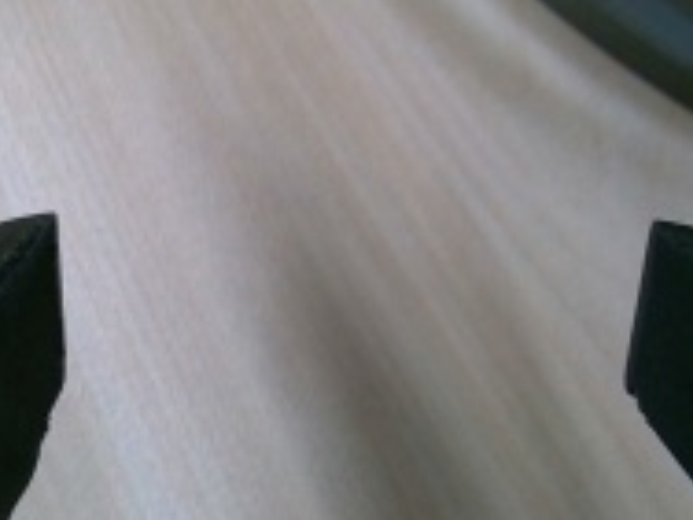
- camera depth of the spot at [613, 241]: 142 mm.
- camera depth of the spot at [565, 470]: 141 mm.
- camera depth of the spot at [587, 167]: 143 mm.
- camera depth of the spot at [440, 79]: 145 mm.
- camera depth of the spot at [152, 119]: 148 mm.
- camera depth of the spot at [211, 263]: 147 mm.
